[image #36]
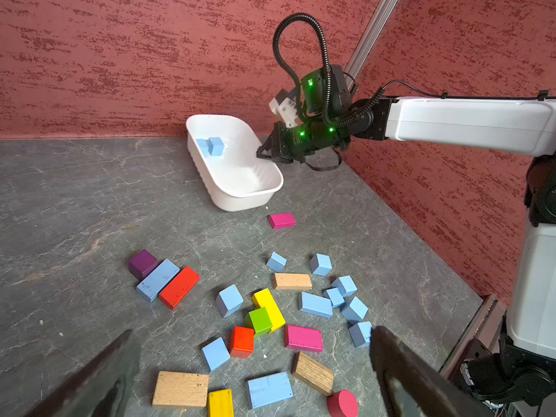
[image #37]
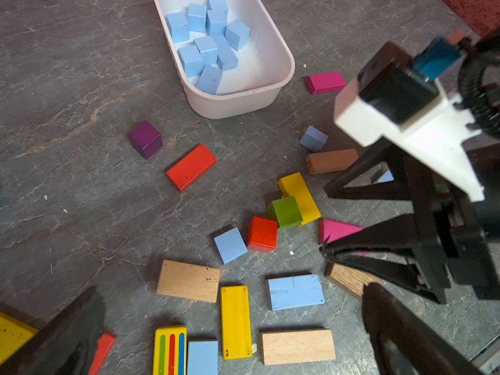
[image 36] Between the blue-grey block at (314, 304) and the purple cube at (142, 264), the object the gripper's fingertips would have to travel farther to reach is the blue-grey block.
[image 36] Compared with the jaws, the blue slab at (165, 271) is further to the left in the image.
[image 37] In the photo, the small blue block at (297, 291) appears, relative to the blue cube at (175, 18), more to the right.
